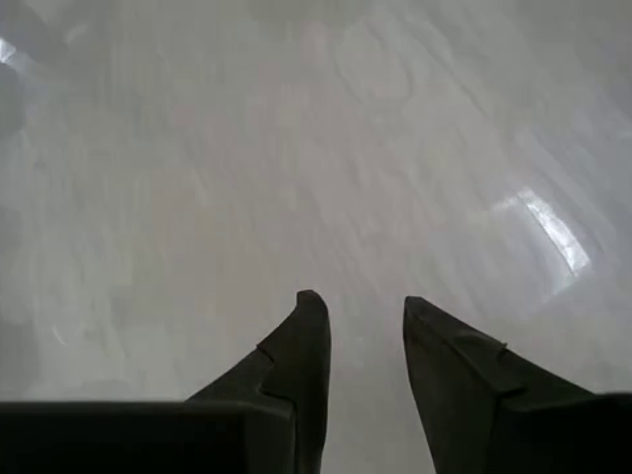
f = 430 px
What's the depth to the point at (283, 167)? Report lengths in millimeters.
Roughly 215 millimeters
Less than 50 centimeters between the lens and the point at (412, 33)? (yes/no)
Yes
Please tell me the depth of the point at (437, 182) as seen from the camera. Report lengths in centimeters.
Roughly 18.5 centimeters
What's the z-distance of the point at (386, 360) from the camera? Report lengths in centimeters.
Roughly 17.5 centimeters
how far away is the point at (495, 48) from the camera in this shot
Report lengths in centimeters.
Roughly 18.9 centimeters
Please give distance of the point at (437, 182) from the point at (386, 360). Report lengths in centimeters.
Roughly 8.0 centimeters
